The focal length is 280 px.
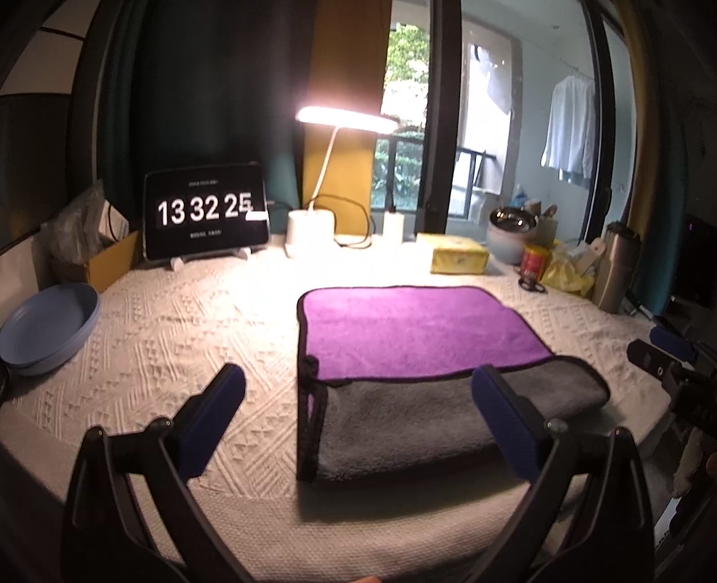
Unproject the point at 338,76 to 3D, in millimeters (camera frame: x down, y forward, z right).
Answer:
(-392, 393, -33)

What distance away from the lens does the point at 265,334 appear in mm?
285

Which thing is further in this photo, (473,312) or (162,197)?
(162,197)

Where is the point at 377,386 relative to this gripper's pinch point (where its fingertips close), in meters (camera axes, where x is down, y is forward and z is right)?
(0.045, 0.086, 0.017)

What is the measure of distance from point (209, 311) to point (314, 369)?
0.563ft

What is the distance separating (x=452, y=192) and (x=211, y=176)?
236.7cm

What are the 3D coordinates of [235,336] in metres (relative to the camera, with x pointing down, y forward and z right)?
(0.051, 0.275, -0.131)

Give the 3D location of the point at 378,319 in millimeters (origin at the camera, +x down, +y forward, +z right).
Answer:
(35, 326, 27)

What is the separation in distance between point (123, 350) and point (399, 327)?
32.2 cm

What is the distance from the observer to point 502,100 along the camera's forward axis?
1773mm

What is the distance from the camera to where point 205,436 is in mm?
71

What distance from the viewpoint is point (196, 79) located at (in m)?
0.357

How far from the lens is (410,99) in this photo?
78.66 inches

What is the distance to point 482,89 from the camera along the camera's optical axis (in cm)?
194.4

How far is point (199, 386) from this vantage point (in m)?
0.204

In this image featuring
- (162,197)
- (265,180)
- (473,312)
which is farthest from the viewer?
(265,180)

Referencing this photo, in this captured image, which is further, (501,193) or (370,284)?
(501,193)

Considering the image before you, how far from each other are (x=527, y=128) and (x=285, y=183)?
7.874 feet

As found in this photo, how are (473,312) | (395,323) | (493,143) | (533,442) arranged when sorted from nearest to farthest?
(533,442) < (395,323) < (473,312) < (493,143)

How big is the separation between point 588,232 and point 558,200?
4.740 ft

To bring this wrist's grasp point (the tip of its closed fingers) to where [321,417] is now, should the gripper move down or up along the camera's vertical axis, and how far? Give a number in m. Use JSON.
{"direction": "down", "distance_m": 0.056}

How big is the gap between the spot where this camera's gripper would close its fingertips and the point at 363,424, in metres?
0.082

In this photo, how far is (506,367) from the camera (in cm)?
24.8

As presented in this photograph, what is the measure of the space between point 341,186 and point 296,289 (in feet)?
0.814

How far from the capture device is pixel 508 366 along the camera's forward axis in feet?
0.823

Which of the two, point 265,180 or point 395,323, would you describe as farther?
point 265,180

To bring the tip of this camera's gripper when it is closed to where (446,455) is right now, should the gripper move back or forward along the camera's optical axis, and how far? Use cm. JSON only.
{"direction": "forward", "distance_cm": 1.9}
